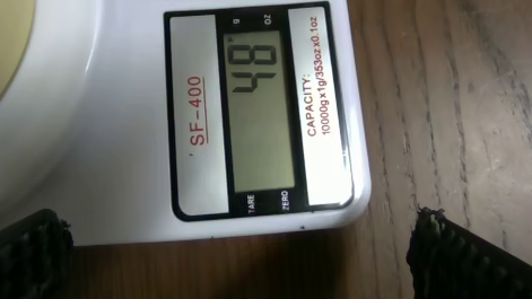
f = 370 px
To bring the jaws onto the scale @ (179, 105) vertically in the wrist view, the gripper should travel 21 mm up.
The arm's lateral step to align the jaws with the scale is 19 mm to the left.
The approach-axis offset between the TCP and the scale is 35 mm.
